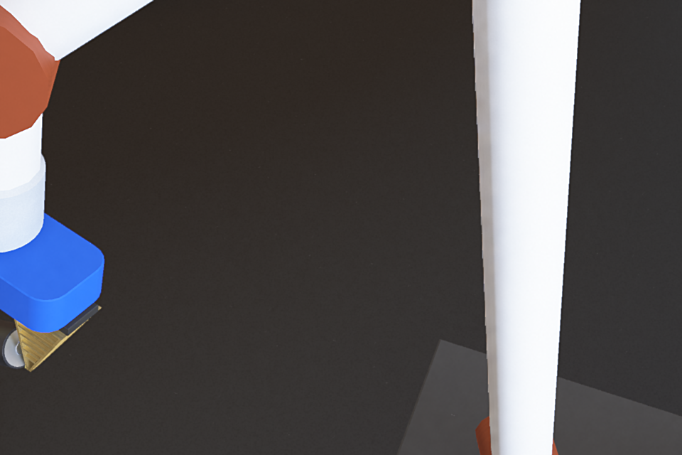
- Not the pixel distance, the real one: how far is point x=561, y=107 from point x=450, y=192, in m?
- 1.87 meters.
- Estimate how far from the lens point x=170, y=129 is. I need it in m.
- 2.39 meters.
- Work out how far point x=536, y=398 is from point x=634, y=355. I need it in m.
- 1.42 meters.
